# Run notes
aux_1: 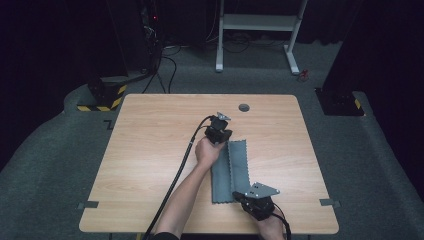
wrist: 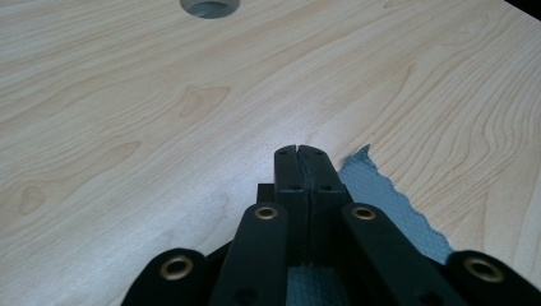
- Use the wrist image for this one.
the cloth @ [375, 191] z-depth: 6.3 in
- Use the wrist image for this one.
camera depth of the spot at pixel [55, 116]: 6.5 in
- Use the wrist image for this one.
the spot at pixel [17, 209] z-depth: 5.4 in
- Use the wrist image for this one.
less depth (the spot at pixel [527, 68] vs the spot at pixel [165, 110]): The spot at pixel [165, 110]
